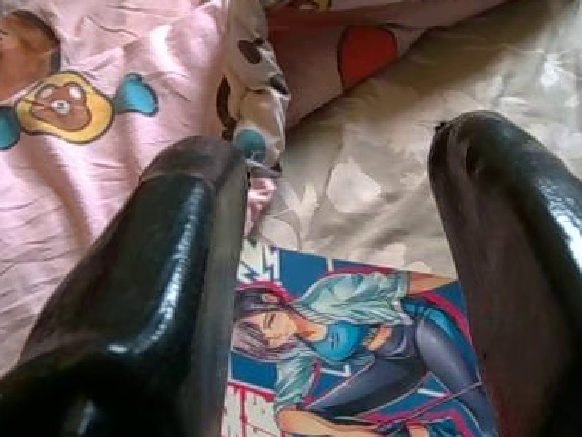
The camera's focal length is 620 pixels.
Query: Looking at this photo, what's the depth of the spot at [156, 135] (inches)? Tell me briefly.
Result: It's roughly 18.1 inches from the lens.
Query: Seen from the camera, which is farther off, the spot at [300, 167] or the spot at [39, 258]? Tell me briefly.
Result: That would be the spot at [300, 167].
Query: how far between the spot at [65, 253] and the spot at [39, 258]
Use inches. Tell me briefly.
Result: Just about 0.6 inches.
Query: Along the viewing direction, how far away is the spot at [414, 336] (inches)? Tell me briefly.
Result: Close to 14.5 inches.
